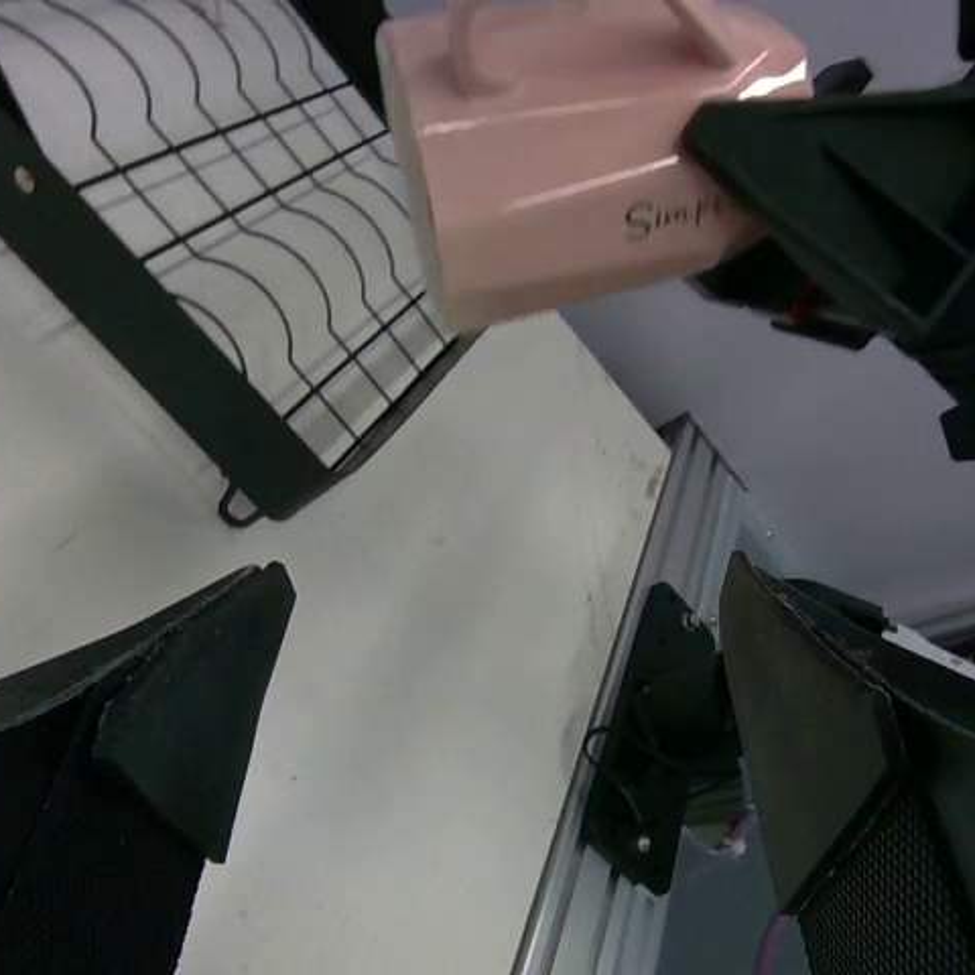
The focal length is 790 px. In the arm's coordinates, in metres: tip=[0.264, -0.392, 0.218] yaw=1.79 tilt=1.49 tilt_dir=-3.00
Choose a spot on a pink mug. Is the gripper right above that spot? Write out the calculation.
Pink mug: pixel (539, 116)
Where the gripper would land: (91, 816)
Gap right in the image ≈ -0.016 m (as if seen from straight overhead; perspective puts the point's pixel right of the landing spot)
Gap up in the image ≈ 0.117 m
Image right, in the arm's axes = (cos(yaw), sin(yaw)) = (cos(1.79), sin(1.79)) = (-0.217, 0.976)
Image up, in the arm's axes = (-sin(yaw), cos(yaw)) = (-0.976, -0.217)
Move = gap right · image right + gap up · image up = -0.016 · (-0.217, 0.976) + 0.117 · (-0.976, -0.217) = (-0.111, -0.041) m
Target = tip + move = (0.264, -0.392) + (-0.111, -0.041) = (0.153, -0.433) m
Length of the move = √((-0.111)² + (-0.041)²) = 0.118 m
Lined up (within 0.02 m)? 0.118 ≥ 0.02, so no
